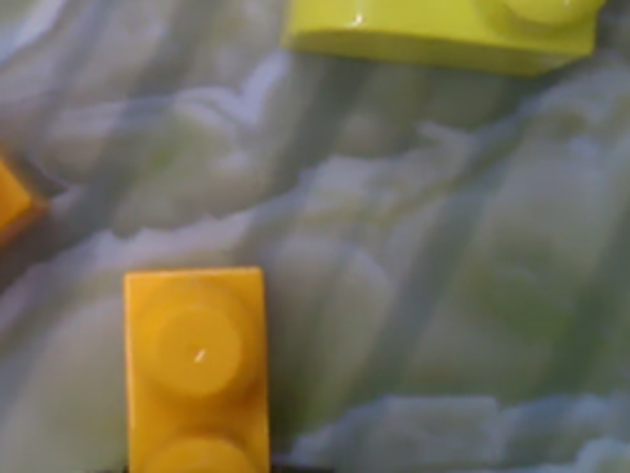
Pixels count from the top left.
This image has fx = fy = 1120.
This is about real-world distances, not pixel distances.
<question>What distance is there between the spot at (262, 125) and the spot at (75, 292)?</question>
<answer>0.06 m</answer>
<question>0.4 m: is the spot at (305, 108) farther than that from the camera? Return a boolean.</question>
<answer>false</answer>
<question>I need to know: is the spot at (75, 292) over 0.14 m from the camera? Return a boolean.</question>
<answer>true</answer>
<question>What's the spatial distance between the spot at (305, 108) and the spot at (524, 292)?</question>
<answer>0.07 m</answer>
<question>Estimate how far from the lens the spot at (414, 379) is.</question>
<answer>0.28 m</answer>
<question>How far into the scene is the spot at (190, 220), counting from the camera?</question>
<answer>0.27 m</answer>
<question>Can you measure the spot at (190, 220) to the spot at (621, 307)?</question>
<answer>0.11 m</answer>
